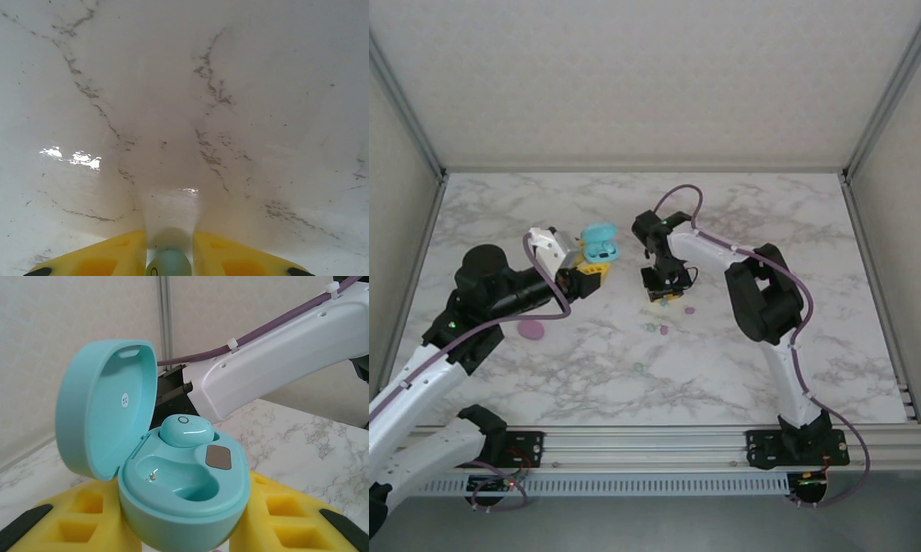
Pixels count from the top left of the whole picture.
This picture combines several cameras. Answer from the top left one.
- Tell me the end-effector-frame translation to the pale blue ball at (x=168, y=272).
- Left by 2 millimetres, down by 2 millimetres, back by 13 millimetres.
